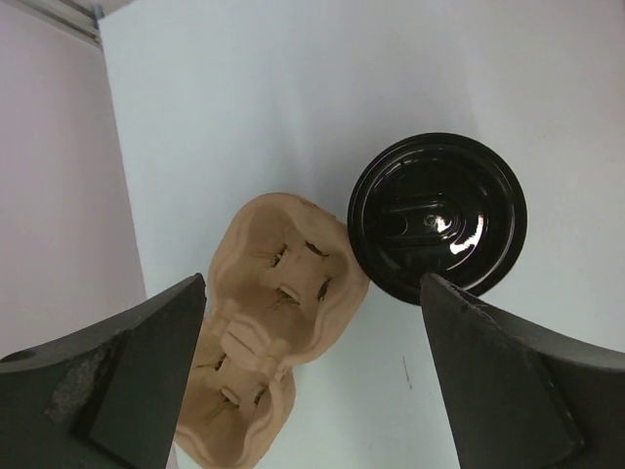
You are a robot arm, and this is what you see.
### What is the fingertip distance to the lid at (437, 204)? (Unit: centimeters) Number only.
10

